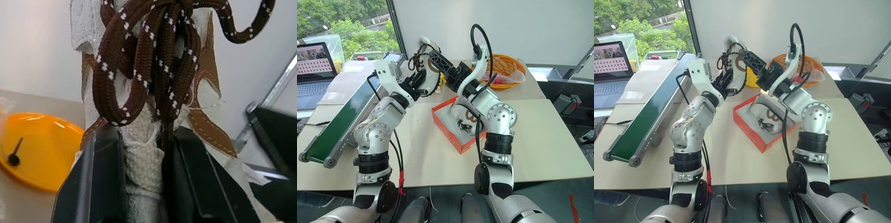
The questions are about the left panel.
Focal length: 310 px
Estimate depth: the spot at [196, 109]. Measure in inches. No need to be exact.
Somewhere near 4 inches.
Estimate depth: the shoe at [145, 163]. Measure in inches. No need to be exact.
Somewhere near 3 inches.
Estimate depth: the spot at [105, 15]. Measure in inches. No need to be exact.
Somewhere near 4 inches.
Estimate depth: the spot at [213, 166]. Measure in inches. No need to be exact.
Somewhere near 3 inches.
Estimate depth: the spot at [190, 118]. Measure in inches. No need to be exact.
Somewhere near 4 inches.
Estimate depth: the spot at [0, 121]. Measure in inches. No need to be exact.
Somewhere near 16 inches.
